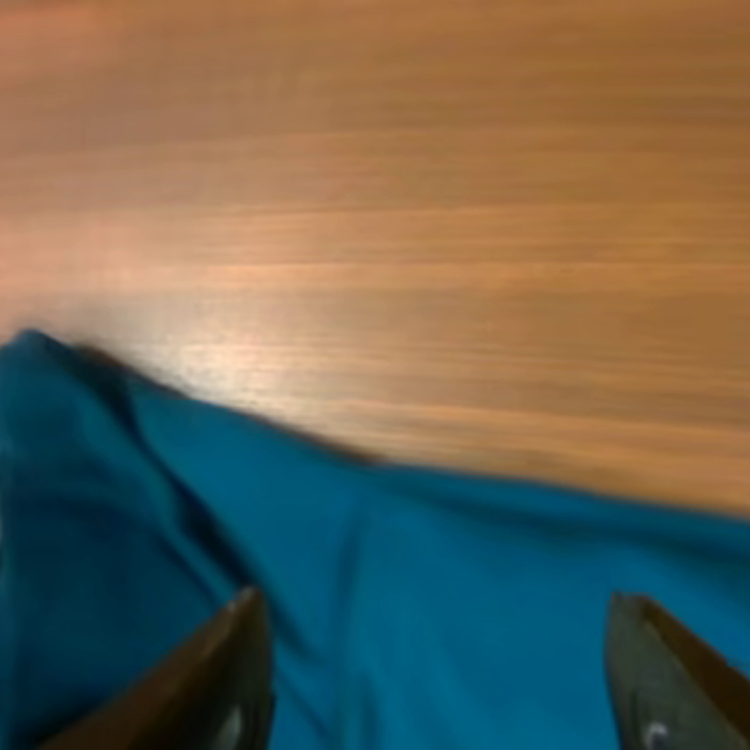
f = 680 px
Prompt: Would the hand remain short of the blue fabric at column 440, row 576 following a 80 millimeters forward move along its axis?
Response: yes

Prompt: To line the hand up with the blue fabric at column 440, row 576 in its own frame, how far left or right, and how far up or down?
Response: left 6 millimeters, down 115 millimeters

